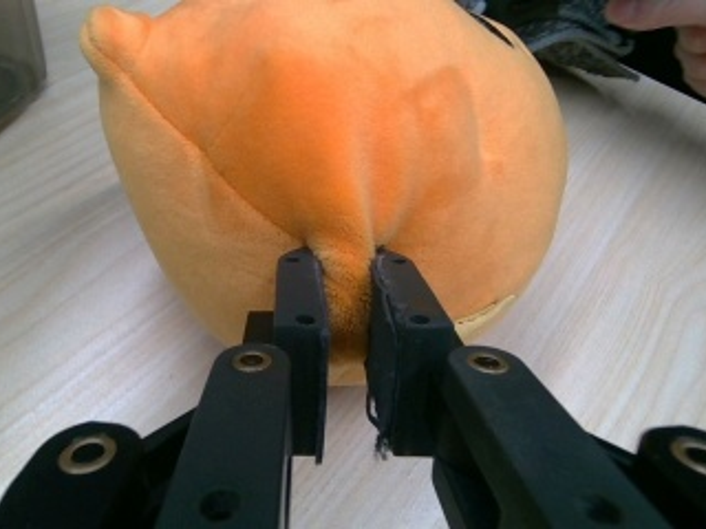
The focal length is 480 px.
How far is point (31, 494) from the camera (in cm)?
5.0
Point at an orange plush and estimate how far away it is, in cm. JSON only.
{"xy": [329, 144], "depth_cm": 9.5}
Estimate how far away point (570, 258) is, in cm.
22.1
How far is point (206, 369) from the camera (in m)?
0.167
